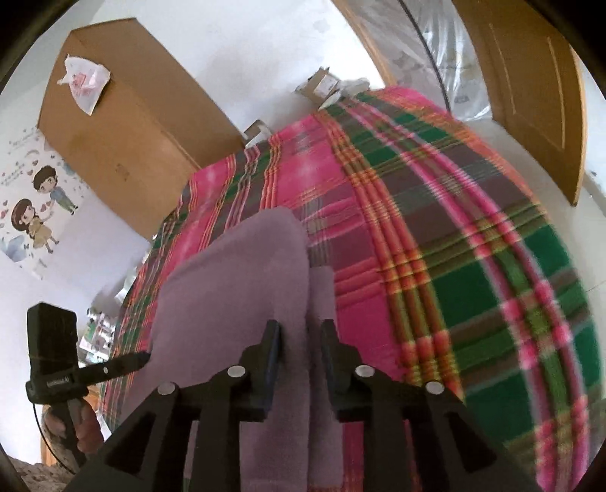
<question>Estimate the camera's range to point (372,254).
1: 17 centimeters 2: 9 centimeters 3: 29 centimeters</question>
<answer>1</answer>
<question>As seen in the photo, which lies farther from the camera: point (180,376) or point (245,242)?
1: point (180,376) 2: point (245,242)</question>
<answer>2</answer>
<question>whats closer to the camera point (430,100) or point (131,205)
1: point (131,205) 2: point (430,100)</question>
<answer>2</answer>
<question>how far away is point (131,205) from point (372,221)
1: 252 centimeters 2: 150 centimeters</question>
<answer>2</answer>
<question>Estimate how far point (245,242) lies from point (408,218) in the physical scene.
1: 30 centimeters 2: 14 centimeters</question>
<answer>2</answer>
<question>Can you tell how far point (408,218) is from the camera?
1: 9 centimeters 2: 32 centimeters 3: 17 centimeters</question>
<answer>3</answer>
